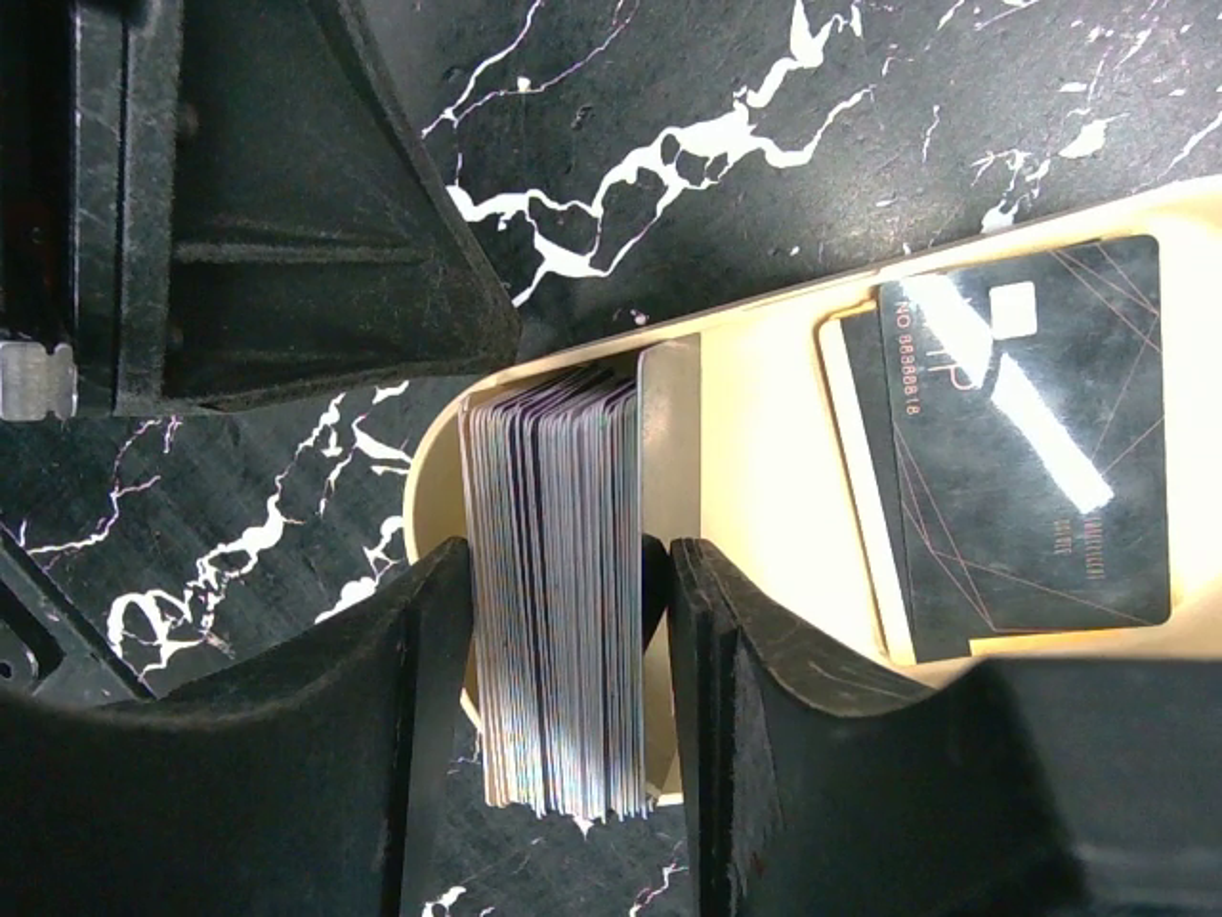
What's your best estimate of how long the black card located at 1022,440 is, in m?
0.083 m.

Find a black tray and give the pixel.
I'd need a view that shows the black tray, and this one doesn't.

